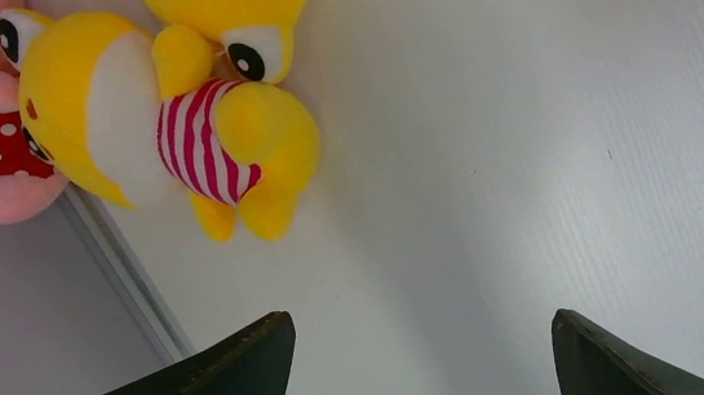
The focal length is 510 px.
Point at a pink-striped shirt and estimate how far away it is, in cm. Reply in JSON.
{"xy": [191, 151], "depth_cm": 28.8}
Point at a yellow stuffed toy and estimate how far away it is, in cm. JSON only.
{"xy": [131, 116], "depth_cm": 28.3}
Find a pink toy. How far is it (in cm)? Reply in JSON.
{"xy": [30, 183], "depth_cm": 34.6}
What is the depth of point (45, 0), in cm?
34.7
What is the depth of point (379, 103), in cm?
33.2
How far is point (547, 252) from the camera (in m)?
0.342
